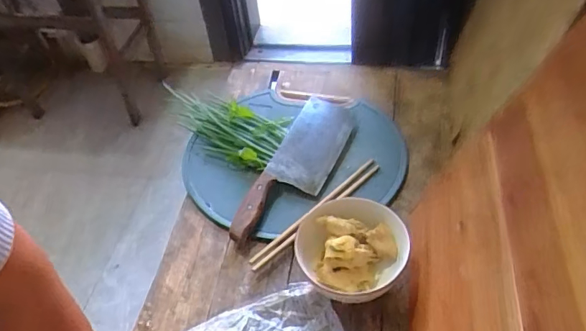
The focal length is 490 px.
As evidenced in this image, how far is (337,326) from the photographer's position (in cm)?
60.4

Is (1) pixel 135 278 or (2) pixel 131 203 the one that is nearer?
(1) pixel 135 278

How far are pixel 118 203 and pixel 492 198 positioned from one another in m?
1.31

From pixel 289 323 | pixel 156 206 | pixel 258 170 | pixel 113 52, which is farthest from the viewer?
pixel 113 52

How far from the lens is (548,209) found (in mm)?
418

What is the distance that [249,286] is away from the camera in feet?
2.14

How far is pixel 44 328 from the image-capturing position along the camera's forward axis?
0.33m

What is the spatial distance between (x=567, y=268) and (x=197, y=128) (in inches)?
24.89

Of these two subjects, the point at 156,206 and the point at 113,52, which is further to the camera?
the point at 113,52

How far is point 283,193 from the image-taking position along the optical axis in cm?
73.8

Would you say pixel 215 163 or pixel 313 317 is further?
pixel 215 163

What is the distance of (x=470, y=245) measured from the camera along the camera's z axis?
516 millimetres

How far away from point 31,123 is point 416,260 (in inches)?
67.14

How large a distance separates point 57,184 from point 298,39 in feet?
5.03

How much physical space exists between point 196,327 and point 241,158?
0.915 feet

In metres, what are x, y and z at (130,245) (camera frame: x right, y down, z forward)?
(-0.467, 0.228, 1.416)

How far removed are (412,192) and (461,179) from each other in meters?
0.14

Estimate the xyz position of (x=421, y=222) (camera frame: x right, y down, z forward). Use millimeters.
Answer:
(163, 73, 627)

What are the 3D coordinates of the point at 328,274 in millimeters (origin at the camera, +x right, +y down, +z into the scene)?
(44, 135, 612)

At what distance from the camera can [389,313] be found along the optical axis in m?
0.60

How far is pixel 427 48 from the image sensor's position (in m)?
1.37

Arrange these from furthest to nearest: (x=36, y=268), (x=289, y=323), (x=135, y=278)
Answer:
(x=135, y=278) > (x=289, y=323) > (x=36, y=268)

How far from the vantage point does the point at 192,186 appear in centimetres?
78.3
